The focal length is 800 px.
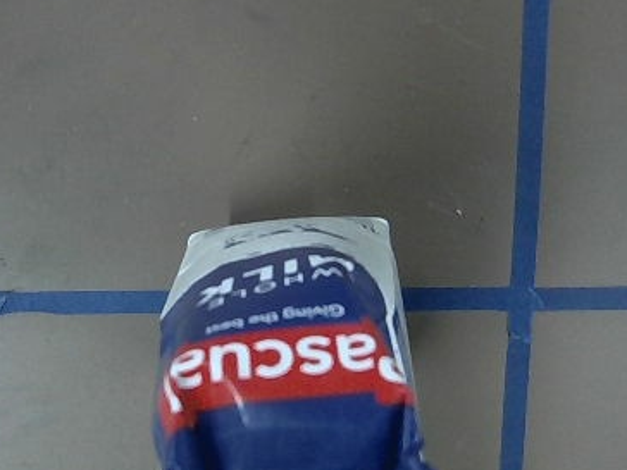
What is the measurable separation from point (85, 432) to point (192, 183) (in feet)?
0.391

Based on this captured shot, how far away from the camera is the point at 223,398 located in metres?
0.133

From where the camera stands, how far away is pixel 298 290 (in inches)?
6.25

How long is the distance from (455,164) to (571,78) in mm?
55

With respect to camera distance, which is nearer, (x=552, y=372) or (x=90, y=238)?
(x=90, y=238)

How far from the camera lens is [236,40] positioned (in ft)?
1.037

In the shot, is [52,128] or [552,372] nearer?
[52,128]

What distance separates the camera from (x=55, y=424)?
1.101ft

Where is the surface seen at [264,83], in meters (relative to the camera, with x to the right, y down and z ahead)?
(-0.020, -0.060, 0.319)

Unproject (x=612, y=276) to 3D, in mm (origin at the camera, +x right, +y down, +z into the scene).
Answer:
(124, 17, 342)

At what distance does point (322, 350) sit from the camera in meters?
0.140

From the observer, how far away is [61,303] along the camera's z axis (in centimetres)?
32.7

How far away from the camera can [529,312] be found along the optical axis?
0.342 m

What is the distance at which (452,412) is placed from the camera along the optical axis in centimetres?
34.7

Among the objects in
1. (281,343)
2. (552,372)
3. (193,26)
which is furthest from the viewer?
(552,372)

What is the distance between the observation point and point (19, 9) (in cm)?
30.8

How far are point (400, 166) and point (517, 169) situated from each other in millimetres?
47

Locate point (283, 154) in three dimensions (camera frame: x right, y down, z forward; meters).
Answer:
(-0.012, -0.033, 0.324)

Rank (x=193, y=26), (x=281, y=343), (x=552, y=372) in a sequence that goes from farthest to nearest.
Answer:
(x=552, y=372) > (x=193, y=26) > (x=281, y=343)

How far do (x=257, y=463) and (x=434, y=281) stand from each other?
0.218 m

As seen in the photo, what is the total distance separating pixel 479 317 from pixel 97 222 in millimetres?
165

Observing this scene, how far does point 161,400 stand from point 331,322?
3.4cm

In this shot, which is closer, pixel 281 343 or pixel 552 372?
pixel 281 343
